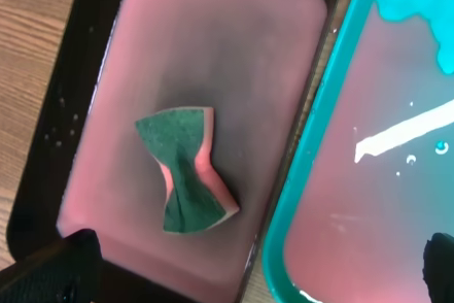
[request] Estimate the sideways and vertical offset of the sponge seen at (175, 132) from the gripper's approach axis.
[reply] Move the gripper 0.060 m to the left and 0.032 m down.
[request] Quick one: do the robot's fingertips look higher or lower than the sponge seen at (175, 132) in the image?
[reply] The robot's fingertips are lower in the image.
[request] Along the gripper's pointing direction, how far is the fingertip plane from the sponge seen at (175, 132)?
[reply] I'd say 0.138 m.
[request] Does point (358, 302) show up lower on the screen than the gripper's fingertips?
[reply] Yes.
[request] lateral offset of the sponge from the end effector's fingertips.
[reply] Looks like 0.060 m to the left.
